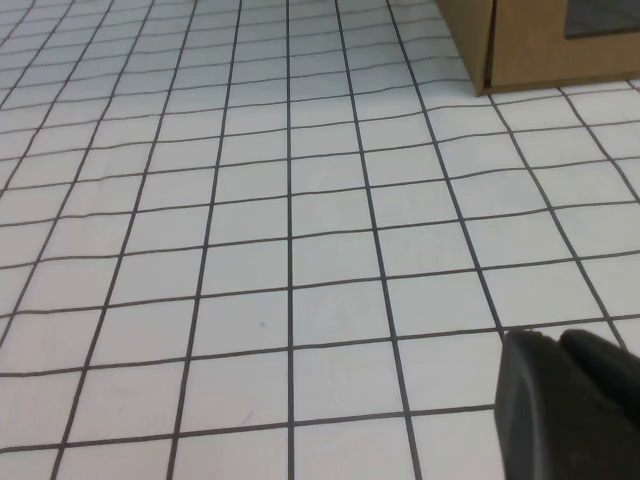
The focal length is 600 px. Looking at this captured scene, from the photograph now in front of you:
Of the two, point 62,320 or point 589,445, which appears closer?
point 589,445

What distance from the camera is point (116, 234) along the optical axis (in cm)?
36.2

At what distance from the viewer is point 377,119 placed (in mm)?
432

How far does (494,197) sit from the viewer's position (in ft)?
1.16

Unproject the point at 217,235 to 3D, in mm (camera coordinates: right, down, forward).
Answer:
(-56, -7, 352)

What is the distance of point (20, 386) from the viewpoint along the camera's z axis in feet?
0.93

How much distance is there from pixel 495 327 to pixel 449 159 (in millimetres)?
139

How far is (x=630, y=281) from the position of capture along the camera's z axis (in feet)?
0.97

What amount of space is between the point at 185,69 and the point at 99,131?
108mm

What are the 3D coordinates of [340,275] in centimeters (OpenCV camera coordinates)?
(1.4, 1.4, 31.8)

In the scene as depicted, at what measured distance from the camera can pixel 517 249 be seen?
0.32 meters

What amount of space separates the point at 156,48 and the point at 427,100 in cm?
27.2

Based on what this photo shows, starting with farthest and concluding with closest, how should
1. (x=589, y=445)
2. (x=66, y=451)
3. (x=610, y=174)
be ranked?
(x=610, y=174) > (x=66, y=451) > (x=589, y=445)

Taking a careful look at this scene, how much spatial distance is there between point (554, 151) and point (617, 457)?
34.0 centimetres

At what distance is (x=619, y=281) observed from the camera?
0.29 metres

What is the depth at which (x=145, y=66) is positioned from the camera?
21.22 inches

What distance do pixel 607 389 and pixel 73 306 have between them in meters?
0.29

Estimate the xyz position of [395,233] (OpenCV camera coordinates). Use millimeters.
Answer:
(46, -8, 338)

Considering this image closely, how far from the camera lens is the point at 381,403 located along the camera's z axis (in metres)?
0.26

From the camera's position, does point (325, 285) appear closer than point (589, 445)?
No

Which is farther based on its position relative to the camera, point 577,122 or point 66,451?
point 577,122

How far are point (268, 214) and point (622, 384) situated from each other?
28.4 cm

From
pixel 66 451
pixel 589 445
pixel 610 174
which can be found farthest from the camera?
pixel 610 174
